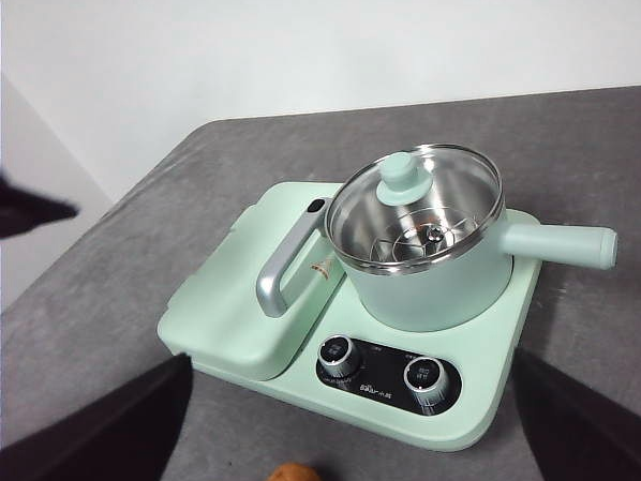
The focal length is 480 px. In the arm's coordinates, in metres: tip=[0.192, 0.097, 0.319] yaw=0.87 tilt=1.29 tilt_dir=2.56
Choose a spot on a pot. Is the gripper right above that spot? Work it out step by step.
Pot: at (425, 242)
Spot straight below the gripper: below the image
Error right in the image ≈ 0.000 m
Error up in the image ≈ 0.257 m
Image right, in the arm's axes = (cos(yaw), sin(yaw)) = (cos(0.87), sin(0.87)) = (0.645, 0.764)
Image up, in the arm's axes = (-sin(yaw), cos(yaw)) = (-0.764, 0.645)
Move = error right · image right + error up · image up = 0.000 · (0.645, 0.764) + 0.257 · (-0.764, 0.645) = (-0.196, 0.166) m
Target = tip + move = (0.192, 0.097) + (-0.196, 0.166) = (-0.004, 0.263) m
Distance to move = √((-0.196)² + 0.166²) = 0.257 m
Lined up (within 0.02 m)? 0.257 ≥ 0.02, so no
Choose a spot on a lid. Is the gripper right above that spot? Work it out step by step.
Lid: at (420, 205)
Spot straight below the gripper: below the image
Error right in the image ≈ 0.007 m
Error up in the image ≈ 0.273 m
Image right, in the arm's axes = (cos(yaw), sin(yaw)) = (cos(0.87), sin(0.87)) = (0.645, 0.764)
Image up, in the arm's axes = (-sin(yaw), cos(yaw)) = (-0.764, 0.645)
Move = error right · image right + error up · image up = 0.007 · (0.645, 0.764) + 0.273 · (-0.764, 0.645) = (-0.204, 0.181) m
Target = tip + move = (0.192, 0.097) + (-0.204, 0.181) = (-0.012, 0.278) m
Distance to move = √((-0.204)² + 0.181²) = 0.273 m
Lined up (within 0.02 m)? 0.273 ≥ 0.02, so no
